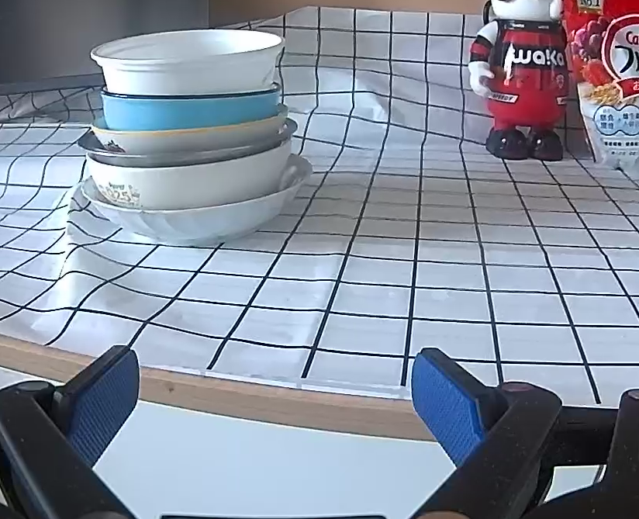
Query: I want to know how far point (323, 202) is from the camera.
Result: Depth: 52.1 centimeters.
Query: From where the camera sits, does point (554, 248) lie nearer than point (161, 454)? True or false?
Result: false
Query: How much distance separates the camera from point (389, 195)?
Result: I'd estimate 53.8 centimeters.
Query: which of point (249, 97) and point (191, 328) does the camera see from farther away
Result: The farther one is point (249, 97).
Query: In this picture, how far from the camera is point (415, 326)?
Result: 32.7 centimeters.
